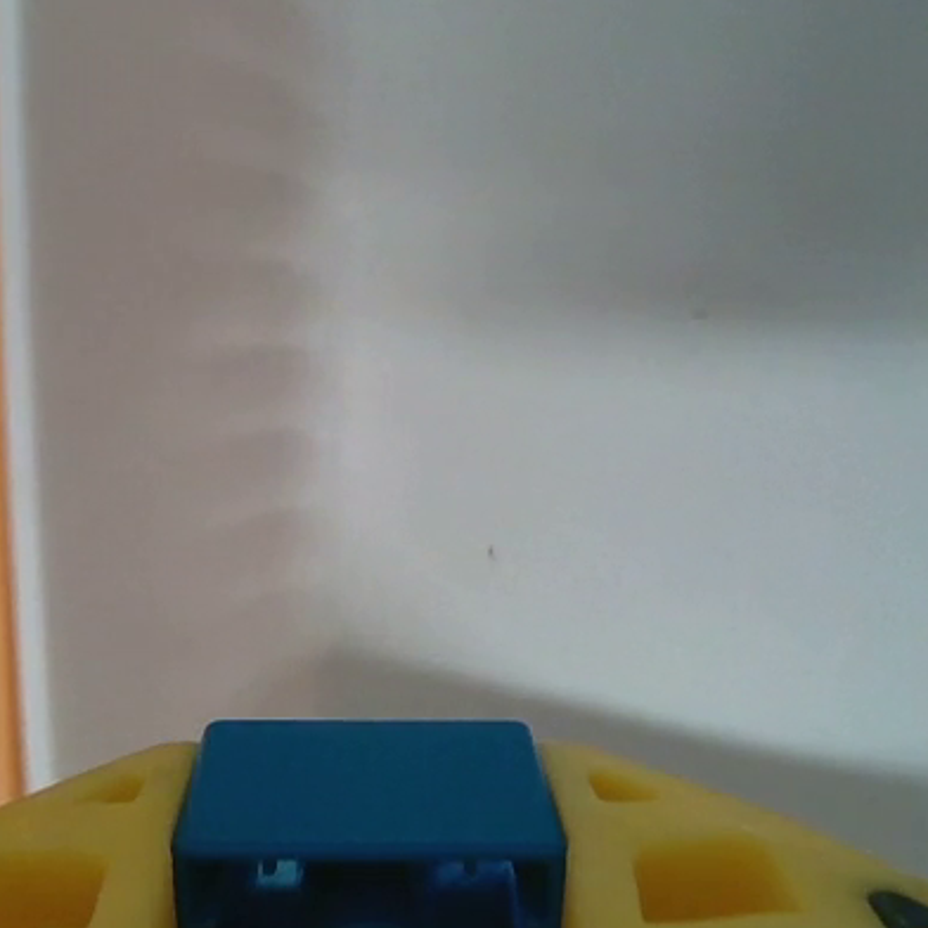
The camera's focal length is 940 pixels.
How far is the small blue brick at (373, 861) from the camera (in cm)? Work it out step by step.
Real size ≈ 2.9 cm
Edges: (174, 861), (564, 861)
Apparent size = 564 - 174 = 390 px
Depth = focal length * real size / apparent size = 940 * 2.9 / 390 = 7.0 cm
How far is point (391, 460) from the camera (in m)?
0.17
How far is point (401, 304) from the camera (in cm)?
16.4
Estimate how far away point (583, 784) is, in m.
0.08
